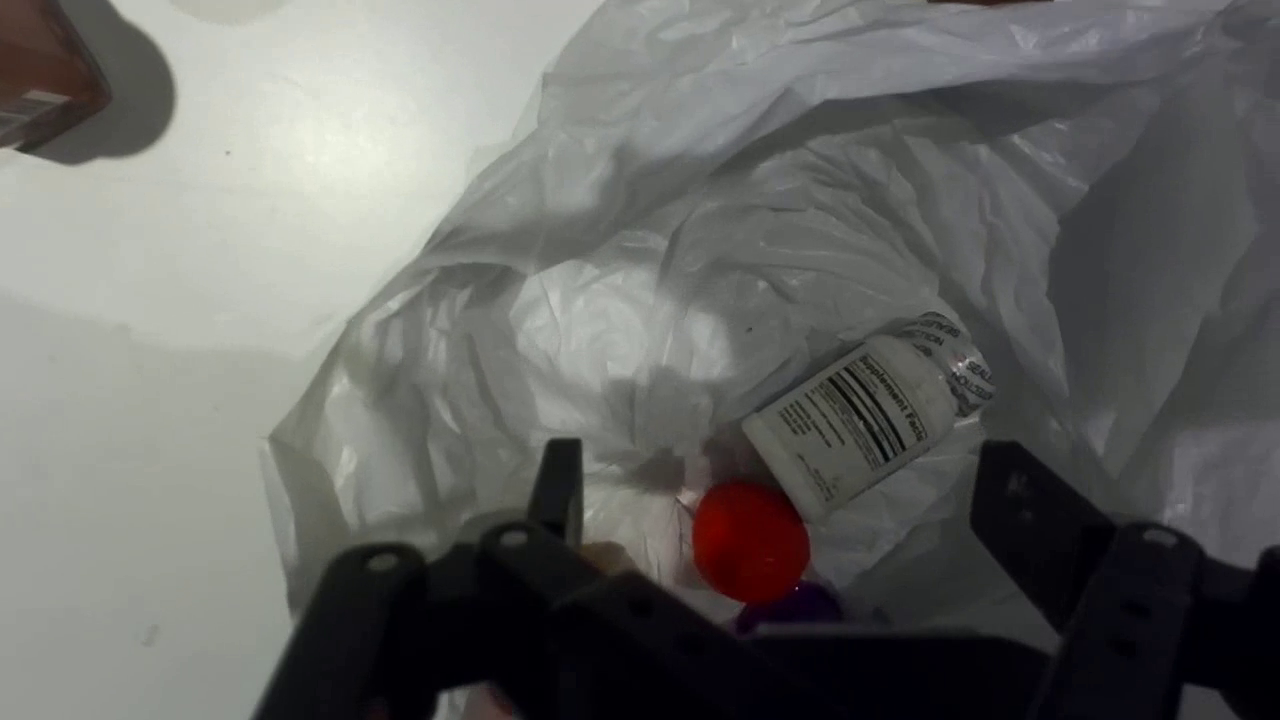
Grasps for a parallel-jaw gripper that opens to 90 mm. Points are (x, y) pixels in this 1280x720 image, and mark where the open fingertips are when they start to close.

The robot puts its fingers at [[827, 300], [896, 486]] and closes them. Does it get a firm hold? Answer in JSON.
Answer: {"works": true}

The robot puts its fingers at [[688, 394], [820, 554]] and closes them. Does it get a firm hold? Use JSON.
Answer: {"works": false, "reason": "slips"}

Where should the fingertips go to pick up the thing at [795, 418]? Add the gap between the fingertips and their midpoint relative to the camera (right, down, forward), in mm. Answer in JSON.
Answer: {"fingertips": [[782, 320], [906, 489]], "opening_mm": 87, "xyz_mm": [78, 17, 281]}

